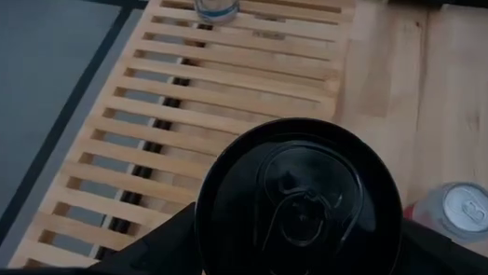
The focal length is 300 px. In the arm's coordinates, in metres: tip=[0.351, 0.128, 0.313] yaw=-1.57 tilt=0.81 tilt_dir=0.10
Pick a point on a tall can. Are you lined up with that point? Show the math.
Tall can: pixel (457, 210)
Where the gripper would land if lowered vertically: (291, 220)
Gap right in the picture ≈ 0.163 m
Gap up in the picture ≈ 0.063 m
Picture right, in the arm's axes = (cos(yaw), sin(yaw)) = (cos(-1.57), sin(-1.57)) = (0.001, -1.000)
Picture up, in the arm's axes = (-sin(yaw), cos(yaw)) = (1.000, 0.001)
Move = gap right × picture right + gap up × picture up = 0.163 × (0.001, -1.000) + 0.063 × (1.000, 0.001) = (0.063, -0.163) m
New position = tip + move = (0.351, 0.128) + (0.063, -0.163) = (0.414, -0.035) m
Length of the move = √(0.063² + (-0.163)²) = 0.175 m
Lined up (within 0.02 m)? 0.175 ≥ 0.02, so no
